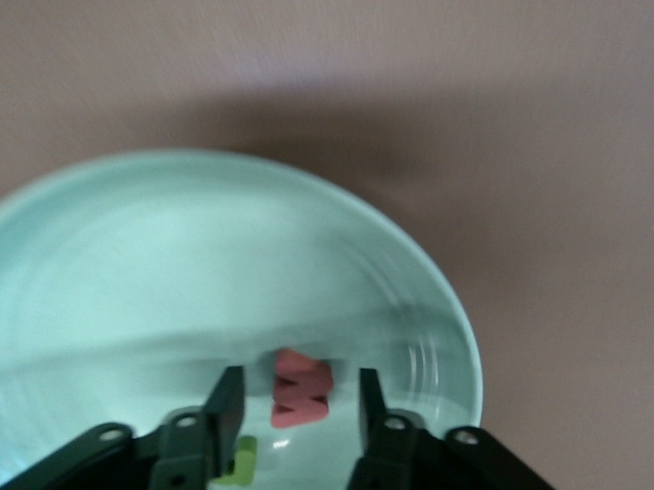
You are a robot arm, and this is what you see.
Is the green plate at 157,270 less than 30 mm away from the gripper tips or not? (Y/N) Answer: N
